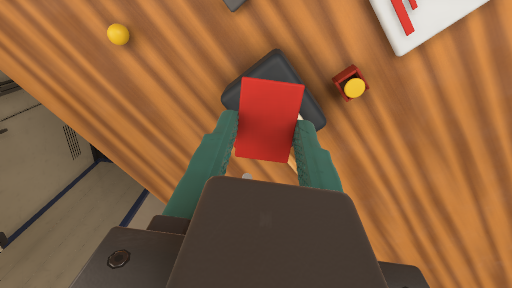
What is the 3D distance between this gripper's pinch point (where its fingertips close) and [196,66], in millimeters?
226

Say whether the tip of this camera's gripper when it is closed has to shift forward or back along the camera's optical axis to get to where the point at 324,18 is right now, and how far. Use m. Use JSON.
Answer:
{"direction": "forward", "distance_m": 0.139}

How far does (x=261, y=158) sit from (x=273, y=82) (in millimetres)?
57

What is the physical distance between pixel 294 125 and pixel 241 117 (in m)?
0.036

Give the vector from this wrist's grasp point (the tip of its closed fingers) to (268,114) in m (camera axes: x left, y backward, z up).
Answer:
(-0.001, 0.007, 0.007)

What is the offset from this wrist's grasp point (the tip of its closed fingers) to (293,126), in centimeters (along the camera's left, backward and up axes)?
(-1.8, 0.4, -0.1)

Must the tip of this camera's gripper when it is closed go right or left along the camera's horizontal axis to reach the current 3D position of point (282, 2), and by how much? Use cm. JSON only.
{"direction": "right", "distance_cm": 2.6}

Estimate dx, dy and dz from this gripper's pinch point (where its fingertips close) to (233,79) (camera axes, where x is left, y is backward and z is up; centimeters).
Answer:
(4.0, -18.6, 8.2)

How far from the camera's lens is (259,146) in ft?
0.569

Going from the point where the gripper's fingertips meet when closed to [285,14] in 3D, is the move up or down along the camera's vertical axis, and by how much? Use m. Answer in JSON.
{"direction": "up", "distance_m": 0.153}

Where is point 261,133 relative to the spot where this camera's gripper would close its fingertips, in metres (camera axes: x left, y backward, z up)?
(0.003, 0.000, -0.005)

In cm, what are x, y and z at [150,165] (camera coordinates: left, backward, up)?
(19.4, -44.4, -4.0)

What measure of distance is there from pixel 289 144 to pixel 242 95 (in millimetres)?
48

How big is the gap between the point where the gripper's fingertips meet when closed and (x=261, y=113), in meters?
0.011

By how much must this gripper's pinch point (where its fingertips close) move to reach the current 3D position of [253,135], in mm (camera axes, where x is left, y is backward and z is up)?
(9, -1, -7)

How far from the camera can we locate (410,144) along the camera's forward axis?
15.29 inches

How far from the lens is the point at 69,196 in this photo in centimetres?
96.2

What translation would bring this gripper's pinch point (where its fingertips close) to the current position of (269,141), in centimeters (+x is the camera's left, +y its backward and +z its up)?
(-0.2, -0.3, -1.1)

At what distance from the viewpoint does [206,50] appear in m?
0.336

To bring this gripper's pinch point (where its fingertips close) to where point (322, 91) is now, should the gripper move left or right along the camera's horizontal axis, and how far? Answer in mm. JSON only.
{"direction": "right", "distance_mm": 90}
